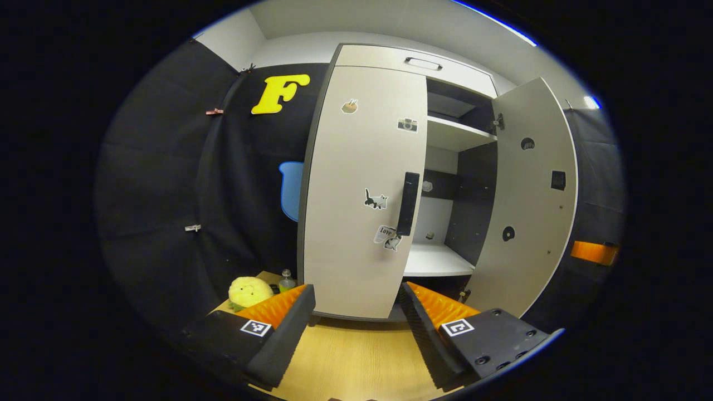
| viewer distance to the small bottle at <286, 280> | 0.547 meters |
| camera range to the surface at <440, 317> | 0.080 meters |
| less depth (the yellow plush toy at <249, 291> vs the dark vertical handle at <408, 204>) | The dark vertical handle |
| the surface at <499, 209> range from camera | 0.355 meters |
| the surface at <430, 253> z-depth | 0.567 meters |
